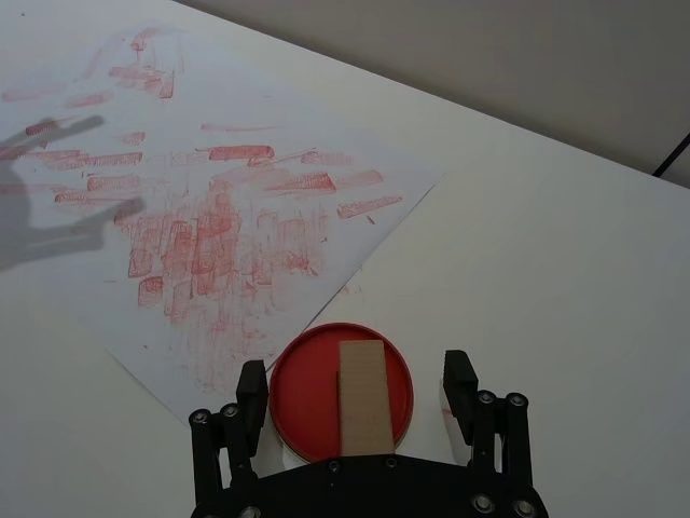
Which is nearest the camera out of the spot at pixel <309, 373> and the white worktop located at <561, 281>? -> The spot at pixel <309, 373>
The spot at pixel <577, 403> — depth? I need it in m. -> Approximately 0.207 m
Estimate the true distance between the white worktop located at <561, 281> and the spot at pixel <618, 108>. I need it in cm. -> Approximately 12.6 cm
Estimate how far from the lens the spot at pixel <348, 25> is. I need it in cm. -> Approximately 32.4 cm
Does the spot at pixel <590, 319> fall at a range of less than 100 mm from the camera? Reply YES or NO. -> NO
